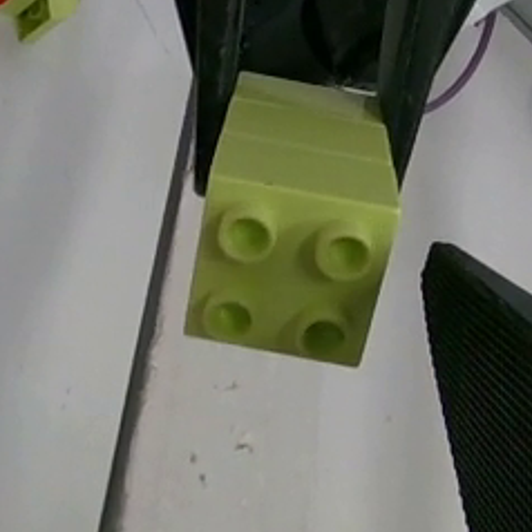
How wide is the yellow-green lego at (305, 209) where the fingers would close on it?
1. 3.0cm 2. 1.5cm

1.

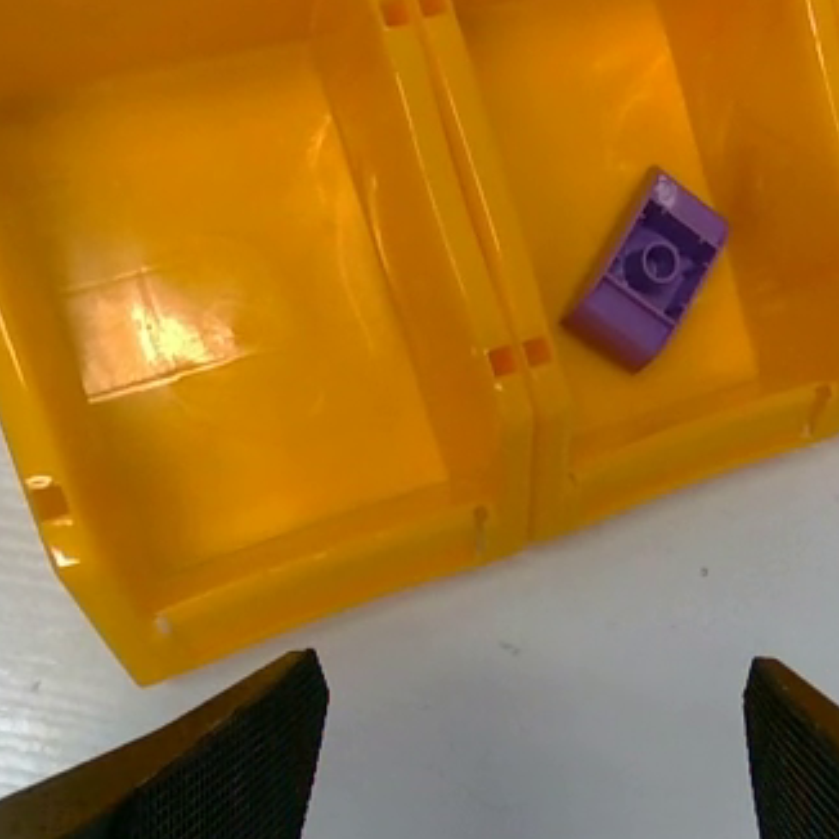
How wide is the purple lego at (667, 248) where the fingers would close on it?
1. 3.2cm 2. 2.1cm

1.

